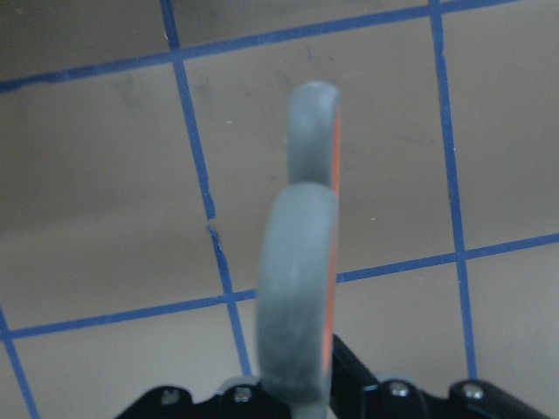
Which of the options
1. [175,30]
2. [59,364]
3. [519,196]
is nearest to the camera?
[175,30]

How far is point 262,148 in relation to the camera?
385 mm

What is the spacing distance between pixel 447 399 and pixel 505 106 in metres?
0.356

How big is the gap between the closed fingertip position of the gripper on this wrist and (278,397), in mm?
52

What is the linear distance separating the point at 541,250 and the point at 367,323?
0.629 ft

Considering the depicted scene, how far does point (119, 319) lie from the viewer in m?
0.416

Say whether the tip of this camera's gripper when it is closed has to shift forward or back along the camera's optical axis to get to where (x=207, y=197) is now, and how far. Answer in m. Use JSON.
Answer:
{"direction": "forward", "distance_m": 0.233}

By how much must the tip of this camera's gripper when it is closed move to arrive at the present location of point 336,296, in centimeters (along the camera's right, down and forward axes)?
(4.5, 2.9, 25.5)

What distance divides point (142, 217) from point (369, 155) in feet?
0.746

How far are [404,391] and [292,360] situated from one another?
33mm

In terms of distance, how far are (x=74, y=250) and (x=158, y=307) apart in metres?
0.100

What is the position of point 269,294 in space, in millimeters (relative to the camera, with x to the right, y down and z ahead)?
(-3, 25, 120)

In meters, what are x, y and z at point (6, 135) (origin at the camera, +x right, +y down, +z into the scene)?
(-0.257, -0.071, 0.379)

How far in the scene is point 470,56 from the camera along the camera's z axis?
0.372m

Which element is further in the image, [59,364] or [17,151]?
[59,364]

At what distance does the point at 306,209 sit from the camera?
0.127m

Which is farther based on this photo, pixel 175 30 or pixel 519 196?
pixel 519 196

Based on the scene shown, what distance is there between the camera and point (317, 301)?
11.7 centimetres

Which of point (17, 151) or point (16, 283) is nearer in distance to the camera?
point (17, 151)

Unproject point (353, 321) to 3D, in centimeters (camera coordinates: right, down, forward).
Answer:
(7.5, 11.4, 42.1)

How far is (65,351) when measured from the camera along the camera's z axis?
422 millimetres

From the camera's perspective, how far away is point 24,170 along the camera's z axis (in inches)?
15.17

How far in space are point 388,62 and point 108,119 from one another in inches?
10.39

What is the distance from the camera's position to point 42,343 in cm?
42.0

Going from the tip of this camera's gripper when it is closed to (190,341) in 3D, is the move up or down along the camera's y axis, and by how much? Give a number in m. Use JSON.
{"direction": "down", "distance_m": 0.078}

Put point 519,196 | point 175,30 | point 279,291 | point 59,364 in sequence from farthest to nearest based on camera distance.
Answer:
point 59,364, point 519,196, point 175,30, point 279,291

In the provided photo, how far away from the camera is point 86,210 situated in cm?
39.4
